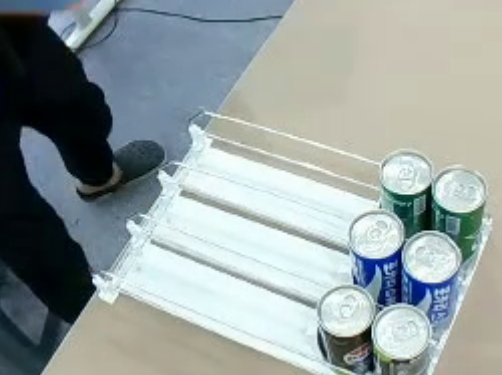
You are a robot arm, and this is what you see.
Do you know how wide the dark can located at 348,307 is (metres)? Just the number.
0.044
